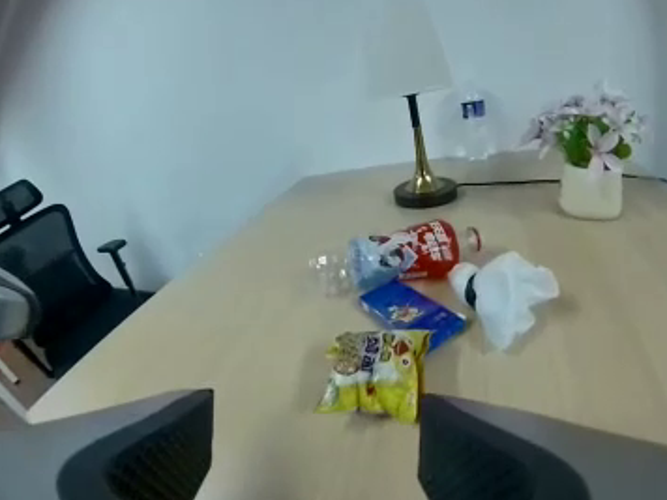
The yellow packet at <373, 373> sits 0.19 meters from the camera.
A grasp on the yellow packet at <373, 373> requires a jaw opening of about 0.07 meters.
